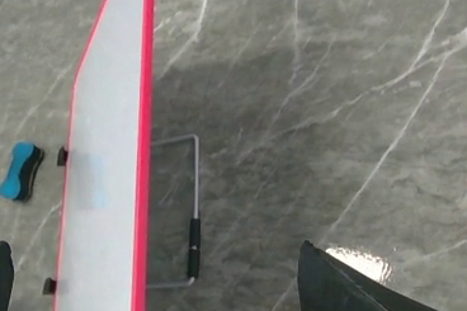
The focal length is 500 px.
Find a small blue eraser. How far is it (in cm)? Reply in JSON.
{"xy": [17, 185], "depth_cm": 59.7}
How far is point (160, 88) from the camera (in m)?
0.55
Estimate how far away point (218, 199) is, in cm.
46.8
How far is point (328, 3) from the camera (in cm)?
46.9
